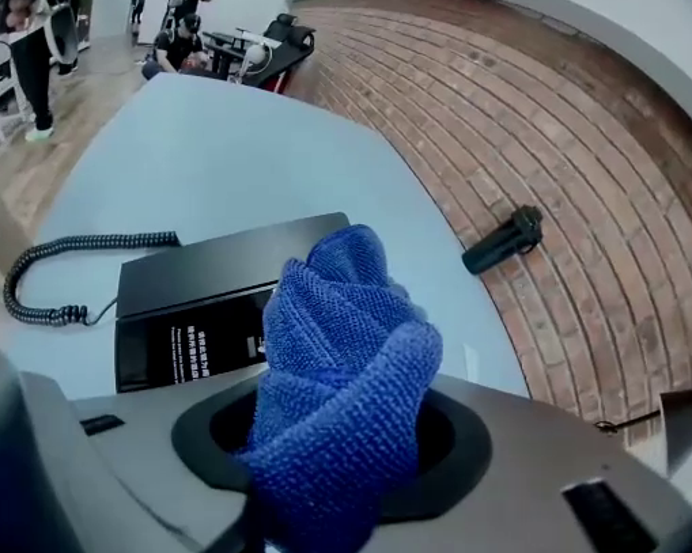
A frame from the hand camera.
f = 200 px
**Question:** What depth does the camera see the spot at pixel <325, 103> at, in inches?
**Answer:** It's about 41 in away.

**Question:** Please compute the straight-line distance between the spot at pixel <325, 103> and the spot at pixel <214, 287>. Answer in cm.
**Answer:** Best guess: 142 cm.

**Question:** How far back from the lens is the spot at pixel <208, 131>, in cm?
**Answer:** I'd say 26 cm.

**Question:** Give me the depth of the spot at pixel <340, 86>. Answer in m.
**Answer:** Maybe 0.91 m.

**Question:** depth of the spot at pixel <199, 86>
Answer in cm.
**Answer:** I'd say 30 cm.

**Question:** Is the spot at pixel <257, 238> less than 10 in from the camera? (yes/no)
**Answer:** Yes.

